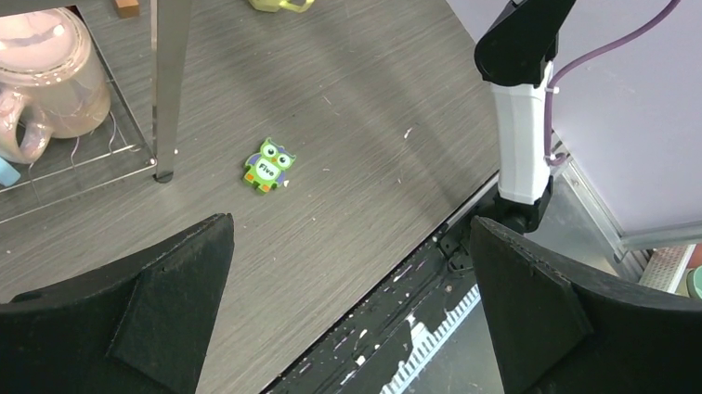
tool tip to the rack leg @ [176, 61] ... 20 centimetres
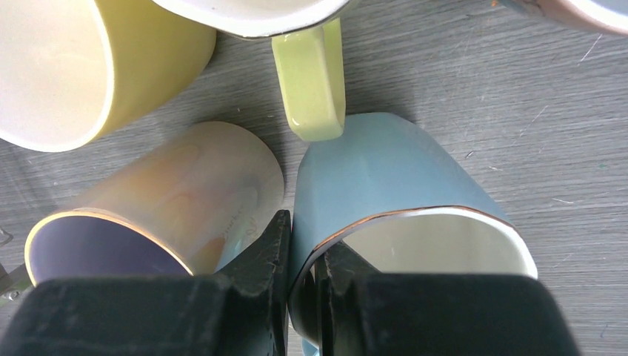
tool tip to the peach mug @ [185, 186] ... 5 centimetres
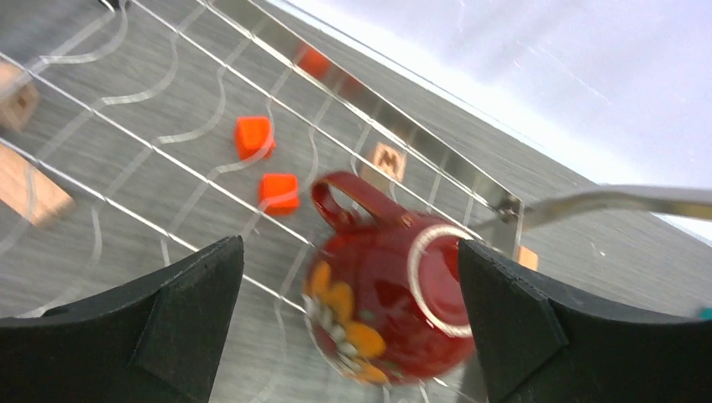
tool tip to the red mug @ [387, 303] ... 4 centimetres
